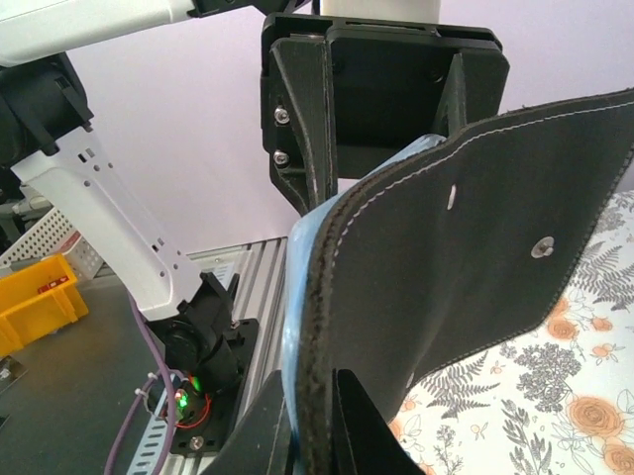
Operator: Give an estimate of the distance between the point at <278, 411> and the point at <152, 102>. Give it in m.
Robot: Somewhere around 0.688 m.
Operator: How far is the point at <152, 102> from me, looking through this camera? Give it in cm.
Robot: Maybe 66.4 cm.
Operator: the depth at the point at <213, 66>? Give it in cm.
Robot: It's about 62.4 cm away.
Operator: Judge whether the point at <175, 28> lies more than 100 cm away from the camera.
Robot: No.
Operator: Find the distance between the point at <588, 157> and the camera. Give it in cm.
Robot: Estimated at 13.6 cm.
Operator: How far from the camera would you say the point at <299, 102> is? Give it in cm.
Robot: It's roughly 14.6 cm from the lens.
